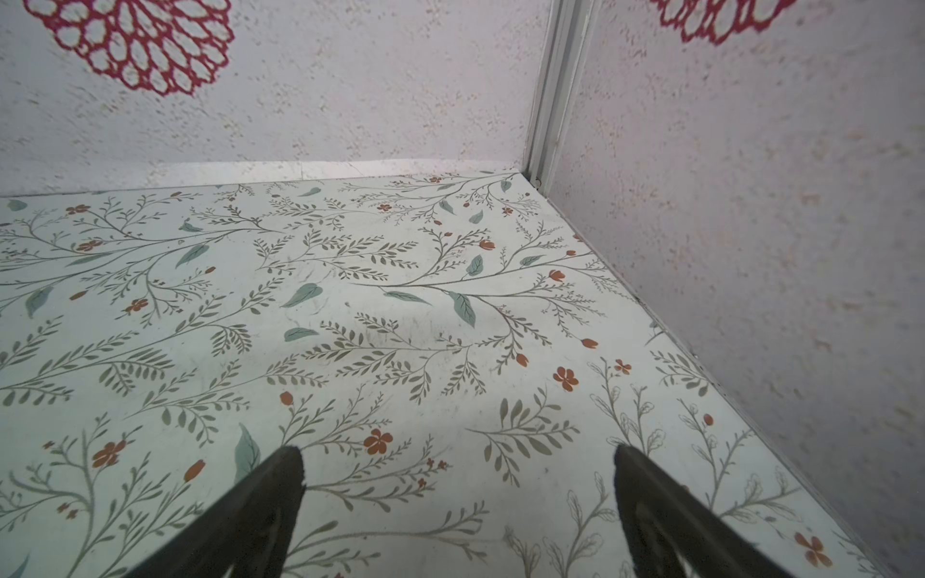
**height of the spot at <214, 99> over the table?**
0.07 metres.

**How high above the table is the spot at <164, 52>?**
0.11 metres.

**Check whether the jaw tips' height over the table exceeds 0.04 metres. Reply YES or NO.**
YES.

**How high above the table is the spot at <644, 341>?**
0.00 metres.

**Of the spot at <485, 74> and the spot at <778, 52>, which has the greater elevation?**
The spot at <778, 52>.

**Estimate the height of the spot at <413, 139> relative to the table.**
0.03 metres.

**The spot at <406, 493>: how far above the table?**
0.00 metres.

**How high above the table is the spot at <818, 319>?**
0.05 metres.

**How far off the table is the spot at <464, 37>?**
0.14 metres.

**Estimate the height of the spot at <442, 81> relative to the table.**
0.09 metres.

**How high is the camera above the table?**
0.19 metres.

